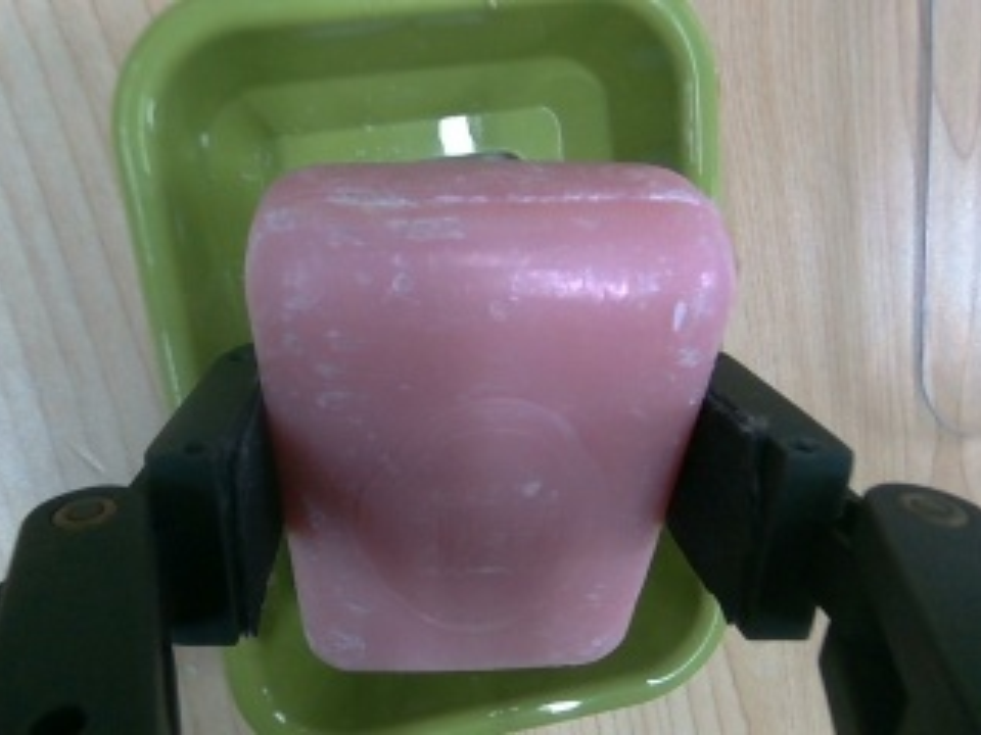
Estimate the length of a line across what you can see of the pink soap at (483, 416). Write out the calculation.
True span ~ 4.6 cm
Endpoints: (271, 416), (694, 416)
Apparent span = 694 - 271 = 423 px
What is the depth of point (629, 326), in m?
0.06
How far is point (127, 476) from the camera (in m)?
0.14
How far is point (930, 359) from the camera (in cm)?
15.7
